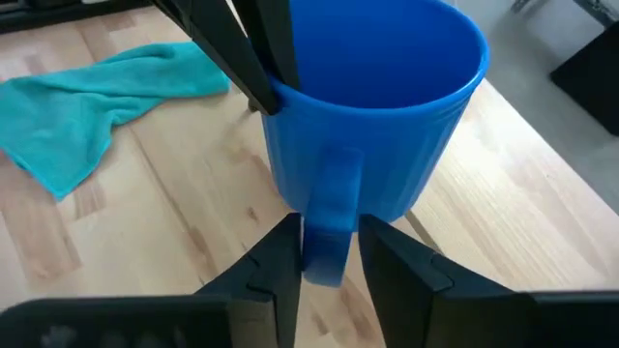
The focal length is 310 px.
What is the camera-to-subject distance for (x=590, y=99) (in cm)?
194.7

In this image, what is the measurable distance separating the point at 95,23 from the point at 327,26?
1.490 ft

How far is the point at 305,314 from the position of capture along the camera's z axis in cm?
33.8

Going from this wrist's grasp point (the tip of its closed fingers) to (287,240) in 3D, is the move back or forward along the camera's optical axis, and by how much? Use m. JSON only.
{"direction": "back", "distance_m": 0.027}

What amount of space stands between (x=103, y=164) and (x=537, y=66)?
8.650 ft

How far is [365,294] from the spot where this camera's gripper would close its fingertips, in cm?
28.7

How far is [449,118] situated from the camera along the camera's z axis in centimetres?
9.6

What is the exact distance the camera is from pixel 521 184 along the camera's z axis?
29.6cm

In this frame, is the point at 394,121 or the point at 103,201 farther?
the point at 103,201

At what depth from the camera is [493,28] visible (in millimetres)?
2233

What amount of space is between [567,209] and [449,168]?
12.5 centimetres

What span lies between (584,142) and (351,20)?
2.406 m

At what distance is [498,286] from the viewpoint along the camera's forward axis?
63 mm

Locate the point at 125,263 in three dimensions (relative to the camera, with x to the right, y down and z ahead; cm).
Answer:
(-18.6, 9.2, 31.9)

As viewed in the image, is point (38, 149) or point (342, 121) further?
point (38, 149)

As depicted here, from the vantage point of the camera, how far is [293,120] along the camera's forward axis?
102 mm

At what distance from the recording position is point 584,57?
6.139 ft

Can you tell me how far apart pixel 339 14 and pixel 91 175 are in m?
0.339

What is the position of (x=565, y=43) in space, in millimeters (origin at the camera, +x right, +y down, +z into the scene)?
(1940, -979, 2352)

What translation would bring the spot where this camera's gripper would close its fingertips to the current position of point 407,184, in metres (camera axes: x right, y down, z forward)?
(0.026, -0.014, 0.005)

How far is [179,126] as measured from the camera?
15.80 inches

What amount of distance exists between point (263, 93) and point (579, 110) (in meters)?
2.639

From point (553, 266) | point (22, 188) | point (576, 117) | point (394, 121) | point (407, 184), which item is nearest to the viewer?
point (394, 121)

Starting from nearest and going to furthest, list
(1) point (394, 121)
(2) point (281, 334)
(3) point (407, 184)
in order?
(2) point (281, 334), (1) point (394, 121), (3) point (407, 184)

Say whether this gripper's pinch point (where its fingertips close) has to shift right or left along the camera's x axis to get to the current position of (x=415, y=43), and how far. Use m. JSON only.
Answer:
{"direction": "right", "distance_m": 0.036}

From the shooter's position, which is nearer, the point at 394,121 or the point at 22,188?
the point at 394,121

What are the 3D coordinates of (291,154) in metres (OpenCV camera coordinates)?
(-0.006, -0.007, 0.115)
